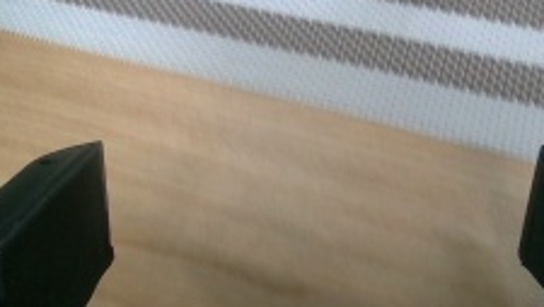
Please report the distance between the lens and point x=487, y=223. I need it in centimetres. roughly 11.8cm
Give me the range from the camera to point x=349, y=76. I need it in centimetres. roughly 13.8cm
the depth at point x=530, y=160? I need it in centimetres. roughly 12.2cm
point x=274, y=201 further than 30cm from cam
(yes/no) no
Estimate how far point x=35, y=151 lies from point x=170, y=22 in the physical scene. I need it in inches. roughly 2.1in
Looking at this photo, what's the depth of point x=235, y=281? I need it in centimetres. roughly 12.0cm
